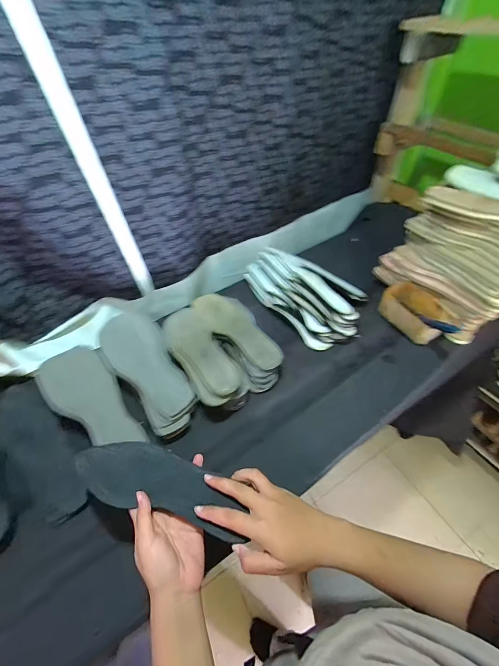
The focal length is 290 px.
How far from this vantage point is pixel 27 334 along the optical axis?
2.238 feet

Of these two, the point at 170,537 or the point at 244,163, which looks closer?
the point at 170,537

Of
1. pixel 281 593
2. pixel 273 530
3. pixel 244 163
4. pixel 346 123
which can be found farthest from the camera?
pixel 281 593

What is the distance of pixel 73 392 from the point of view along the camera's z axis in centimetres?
51.6

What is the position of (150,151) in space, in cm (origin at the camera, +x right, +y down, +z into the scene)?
(-21.0, -38.5, 61.7)

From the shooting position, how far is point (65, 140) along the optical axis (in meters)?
0.53

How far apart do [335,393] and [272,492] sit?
29.7 cm

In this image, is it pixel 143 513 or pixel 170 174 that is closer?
pixel 143 513

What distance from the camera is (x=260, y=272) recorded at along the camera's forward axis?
0.72 metres

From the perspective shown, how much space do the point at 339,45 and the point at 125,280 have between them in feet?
2.59

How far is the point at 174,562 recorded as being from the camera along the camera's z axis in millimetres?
312

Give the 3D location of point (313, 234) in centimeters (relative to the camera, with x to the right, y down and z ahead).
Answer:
(23.6, -36.4, 107.7)

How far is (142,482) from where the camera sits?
1.199 ft

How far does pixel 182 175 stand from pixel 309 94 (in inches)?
16.38

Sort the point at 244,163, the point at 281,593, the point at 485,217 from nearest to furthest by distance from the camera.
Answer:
the point at 485,217 → the point at 244,163 → the point at 281,593

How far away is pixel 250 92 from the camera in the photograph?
67.2 centimetres

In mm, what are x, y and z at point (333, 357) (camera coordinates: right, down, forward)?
(179, 51, 615)

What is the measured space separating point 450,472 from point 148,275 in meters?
1.40

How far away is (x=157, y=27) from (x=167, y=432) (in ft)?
2.30

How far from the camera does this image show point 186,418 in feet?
1.62

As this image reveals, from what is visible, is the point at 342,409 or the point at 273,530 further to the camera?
the point at 342,409

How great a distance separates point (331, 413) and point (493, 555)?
44.60 inches

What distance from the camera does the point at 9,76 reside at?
17.57 inches
